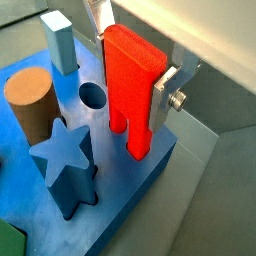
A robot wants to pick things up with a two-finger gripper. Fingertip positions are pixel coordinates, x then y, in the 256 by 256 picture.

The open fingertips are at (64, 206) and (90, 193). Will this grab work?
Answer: No

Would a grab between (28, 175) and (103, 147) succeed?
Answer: Yes

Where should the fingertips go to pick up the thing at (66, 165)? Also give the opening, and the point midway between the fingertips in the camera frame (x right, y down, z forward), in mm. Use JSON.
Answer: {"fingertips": [[31, 197], [105, 150]], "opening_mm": 66, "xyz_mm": [-46, 29, 135]}

